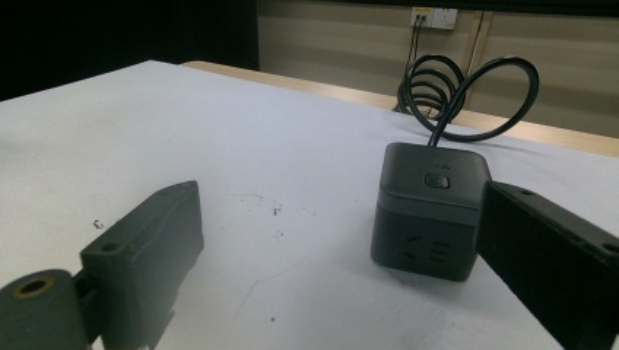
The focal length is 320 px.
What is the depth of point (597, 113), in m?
1.149
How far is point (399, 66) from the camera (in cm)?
141.5
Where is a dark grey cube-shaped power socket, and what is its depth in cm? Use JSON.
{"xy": [435, 178], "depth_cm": 17.3}
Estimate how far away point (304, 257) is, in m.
0.203
